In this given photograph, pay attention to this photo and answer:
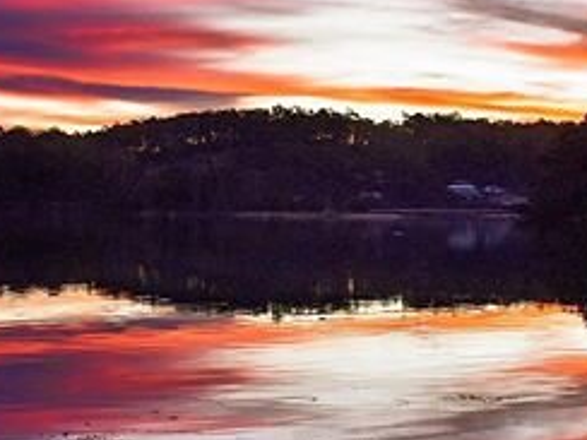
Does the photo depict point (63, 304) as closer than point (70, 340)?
No

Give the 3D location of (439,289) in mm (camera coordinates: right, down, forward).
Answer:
(9638, 4637, 75466)

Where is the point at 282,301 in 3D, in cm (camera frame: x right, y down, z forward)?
(-57, 478, 6735)

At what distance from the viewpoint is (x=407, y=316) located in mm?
59749

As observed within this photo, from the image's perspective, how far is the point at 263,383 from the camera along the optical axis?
38473mm

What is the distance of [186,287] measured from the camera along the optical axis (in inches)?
3063

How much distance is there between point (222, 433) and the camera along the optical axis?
98.3ft

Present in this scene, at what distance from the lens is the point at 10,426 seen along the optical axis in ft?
104

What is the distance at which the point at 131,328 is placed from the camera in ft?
180

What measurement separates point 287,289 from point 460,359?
32428 millimetres

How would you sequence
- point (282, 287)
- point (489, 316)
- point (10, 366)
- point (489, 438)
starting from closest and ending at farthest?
point (489, 438)
point (10, 366)
point (489, 316)
point (282, 287)

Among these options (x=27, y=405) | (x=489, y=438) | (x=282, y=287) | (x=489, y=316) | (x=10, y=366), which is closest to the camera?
(x=489, y=438)

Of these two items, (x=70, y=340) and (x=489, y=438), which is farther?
(x=70, y=340)

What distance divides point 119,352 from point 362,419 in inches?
665

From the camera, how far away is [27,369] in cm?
4201

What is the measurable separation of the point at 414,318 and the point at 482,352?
13.0 meters

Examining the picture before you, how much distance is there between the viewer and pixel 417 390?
36537mm

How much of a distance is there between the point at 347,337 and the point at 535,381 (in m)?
14.1

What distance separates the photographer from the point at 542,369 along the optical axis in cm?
4073

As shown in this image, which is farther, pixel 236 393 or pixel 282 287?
pixel 282 287

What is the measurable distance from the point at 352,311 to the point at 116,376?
2393 centimetres

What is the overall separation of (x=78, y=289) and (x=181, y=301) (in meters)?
10.6

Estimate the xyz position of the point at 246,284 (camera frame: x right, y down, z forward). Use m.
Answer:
(-3.12, 4.48, 79.68)
